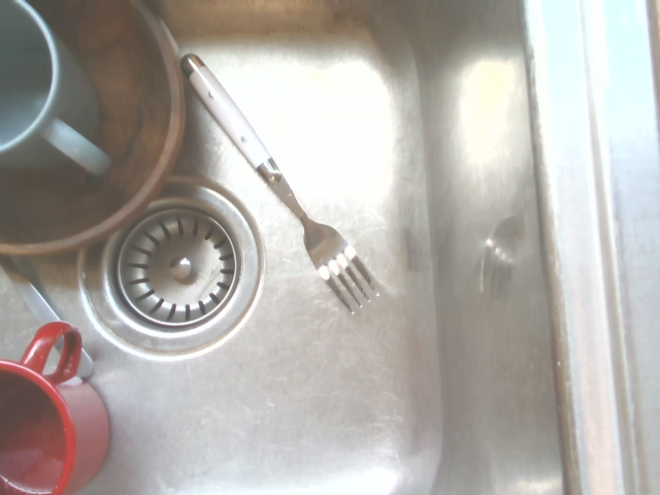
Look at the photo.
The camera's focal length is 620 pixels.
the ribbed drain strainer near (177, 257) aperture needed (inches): 3
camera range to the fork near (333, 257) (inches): 16
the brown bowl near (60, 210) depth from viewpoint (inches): 16
